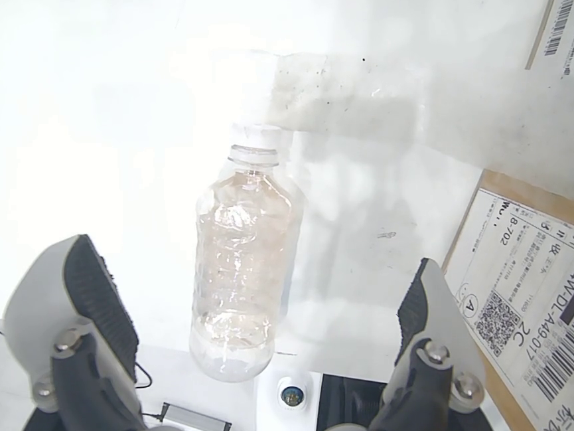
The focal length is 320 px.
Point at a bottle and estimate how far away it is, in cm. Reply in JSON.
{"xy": [246, 214], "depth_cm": 18.7}
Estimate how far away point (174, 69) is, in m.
0.207
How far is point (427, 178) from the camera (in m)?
0.216
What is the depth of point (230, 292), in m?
0.208
